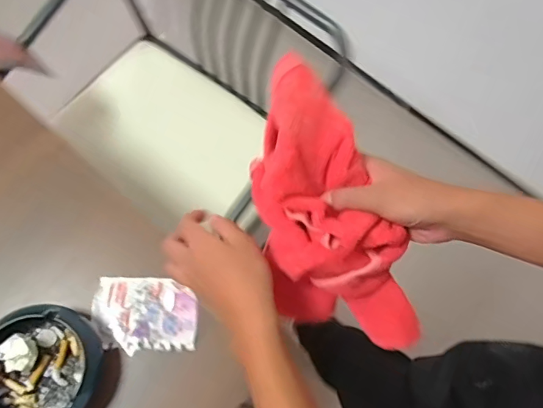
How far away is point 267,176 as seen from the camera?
0.407 m

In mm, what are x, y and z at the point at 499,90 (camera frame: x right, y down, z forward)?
(296, -147, 604)

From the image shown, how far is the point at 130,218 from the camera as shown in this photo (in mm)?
771

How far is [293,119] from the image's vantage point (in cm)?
41.2

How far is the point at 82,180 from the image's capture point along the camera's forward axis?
0.749 m

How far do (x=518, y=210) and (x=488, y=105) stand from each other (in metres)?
0.278

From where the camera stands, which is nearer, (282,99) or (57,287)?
(282,99)

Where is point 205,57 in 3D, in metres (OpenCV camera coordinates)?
(-0.149, -0.330, 1.048)

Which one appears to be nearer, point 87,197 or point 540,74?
point 540,74

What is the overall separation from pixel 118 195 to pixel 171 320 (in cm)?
29.3

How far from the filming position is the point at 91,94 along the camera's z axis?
98.3 cm

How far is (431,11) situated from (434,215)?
306mm

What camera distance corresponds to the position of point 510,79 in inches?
23.15

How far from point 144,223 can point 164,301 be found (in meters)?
0.245

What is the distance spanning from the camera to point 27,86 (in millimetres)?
734

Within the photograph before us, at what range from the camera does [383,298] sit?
18.16 inches

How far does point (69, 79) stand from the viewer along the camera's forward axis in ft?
4.018

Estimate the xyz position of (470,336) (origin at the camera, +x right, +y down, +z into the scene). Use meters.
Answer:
(0.350, 0.233, 0.820)

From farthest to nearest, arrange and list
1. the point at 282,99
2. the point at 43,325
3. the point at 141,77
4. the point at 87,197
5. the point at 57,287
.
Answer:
the point at 141,77 → the point at 87,197 → the point at 57,287 → the point at 43,325 → the point at 282,99

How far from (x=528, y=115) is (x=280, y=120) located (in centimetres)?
38.1

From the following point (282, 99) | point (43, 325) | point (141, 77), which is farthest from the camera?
point (141, 77)

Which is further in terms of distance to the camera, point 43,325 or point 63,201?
point 63,201

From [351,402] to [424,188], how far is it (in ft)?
1.190
